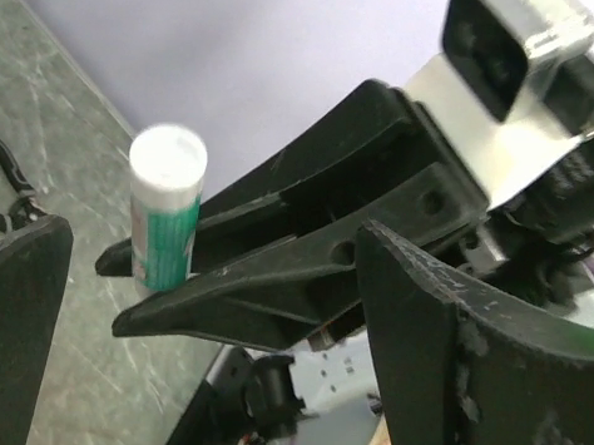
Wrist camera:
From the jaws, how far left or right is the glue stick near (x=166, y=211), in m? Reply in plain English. The TCP must translate sideways to align with the glue stick near (x=166, y=211), by 0.011 m to the left.
